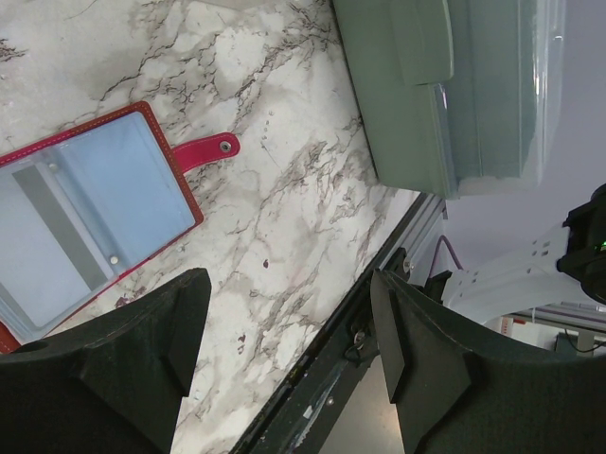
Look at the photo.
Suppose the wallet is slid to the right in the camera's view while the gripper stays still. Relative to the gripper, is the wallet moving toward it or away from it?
toward it
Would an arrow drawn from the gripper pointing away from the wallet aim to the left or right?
right
